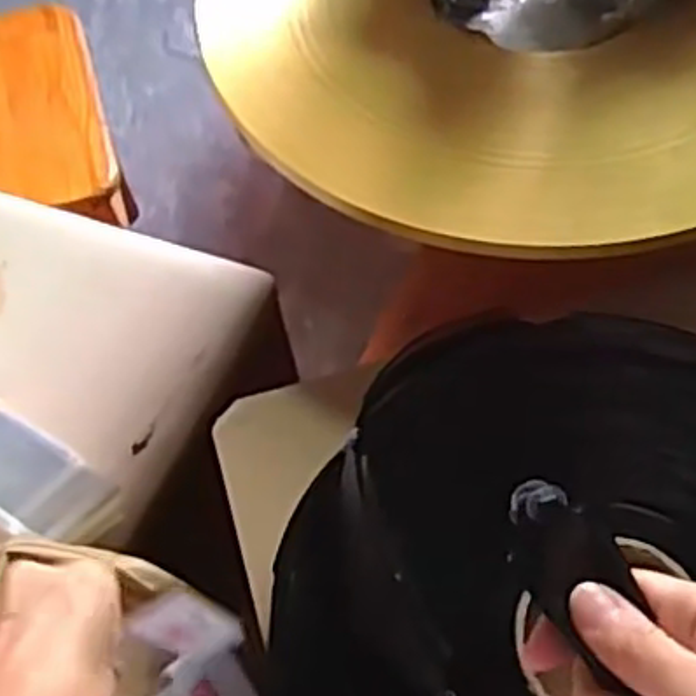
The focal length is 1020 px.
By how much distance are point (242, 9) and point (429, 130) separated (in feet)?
0.454

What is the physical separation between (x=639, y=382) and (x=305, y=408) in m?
0.165

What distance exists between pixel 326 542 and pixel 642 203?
0.737ft

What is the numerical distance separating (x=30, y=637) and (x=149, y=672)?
0.376 ft

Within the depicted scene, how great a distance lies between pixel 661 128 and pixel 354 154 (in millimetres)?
159

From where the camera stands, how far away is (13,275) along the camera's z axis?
2.528 ft

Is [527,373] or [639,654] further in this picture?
[527,373]

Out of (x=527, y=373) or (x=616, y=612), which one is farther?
(x=527, y=373)

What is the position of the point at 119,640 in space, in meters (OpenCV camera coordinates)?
(-0.102, 0.132, 0.467)

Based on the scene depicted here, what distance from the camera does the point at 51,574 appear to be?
0.405 m

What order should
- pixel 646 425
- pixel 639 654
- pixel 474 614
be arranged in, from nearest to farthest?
pixel 639 654, pixel 474 614, pixel 646 425

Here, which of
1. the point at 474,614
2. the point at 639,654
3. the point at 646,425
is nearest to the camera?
the point at 639,654

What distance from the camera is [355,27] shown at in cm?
57.9

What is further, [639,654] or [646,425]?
[646,425]

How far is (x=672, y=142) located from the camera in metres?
0.516

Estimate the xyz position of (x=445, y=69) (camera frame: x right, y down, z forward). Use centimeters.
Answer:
(5.3, -14.9, 55.5)

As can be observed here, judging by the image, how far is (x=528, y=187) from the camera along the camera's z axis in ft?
1.641

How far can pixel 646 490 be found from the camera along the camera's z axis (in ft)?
1.476

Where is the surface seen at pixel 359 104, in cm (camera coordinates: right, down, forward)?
(0.7, -12.6, 54.4)

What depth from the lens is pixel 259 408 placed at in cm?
51.5

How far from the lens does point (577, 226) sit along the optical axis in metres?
0.488

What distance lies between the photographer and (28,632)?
0.381 m

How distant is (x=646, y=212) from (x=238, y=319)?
1.073 ft
